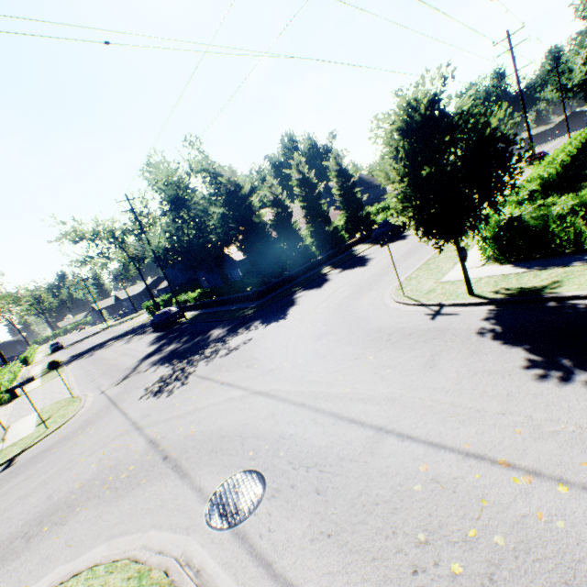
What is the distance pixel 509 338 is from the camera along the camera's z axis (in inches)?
257

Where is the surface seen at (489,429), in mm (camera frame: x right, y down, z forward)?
(3031, 2108, 4543)

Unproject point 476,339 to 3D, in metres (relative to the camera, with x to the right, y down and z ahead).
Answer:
(4.34, 1.10, 6.96)

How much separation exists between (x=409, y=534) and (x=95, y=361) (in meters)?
28.6

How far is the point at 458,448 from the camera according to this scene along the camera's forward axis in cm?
444

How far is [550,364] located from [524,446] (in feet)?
6.89

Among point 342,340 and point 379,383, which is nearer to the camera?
point 379,383

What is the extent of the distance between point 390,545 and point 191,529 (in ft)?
10.8

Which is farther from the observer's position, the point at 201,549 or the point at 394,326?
the point at 394,326

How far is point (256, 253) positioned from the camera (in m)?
24.7

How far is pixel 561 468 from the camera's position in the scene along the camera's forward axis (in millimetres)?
3645

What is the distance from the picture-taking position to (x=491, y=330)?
23.3 ft

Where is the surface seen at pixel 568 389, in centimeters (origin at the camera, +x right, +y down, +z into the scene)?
(439, 153, 470)

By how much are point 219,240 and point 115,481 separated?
75.2 ft

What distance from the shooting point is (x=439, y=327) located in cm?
817

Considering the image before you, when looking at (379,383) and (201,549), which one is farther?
(379,383)

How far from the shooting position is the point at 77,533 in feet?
19.2

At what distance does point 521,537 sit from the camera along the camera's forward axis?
10.3 feet

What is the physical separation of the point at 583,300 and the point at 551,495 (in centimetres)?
554

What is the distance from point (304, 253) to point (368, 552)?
81.9 ft

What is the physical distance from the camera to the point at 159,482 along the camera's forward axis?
6.38 metres

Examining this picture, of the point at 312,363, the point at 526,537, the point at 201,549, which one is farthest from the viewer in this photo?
the point at 312,363

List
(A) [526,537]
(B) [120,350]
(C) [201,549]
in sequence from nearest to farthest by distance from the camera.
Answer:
1. (A) [526,537]
2. (C) [201,549]
3. (B) [120,350]
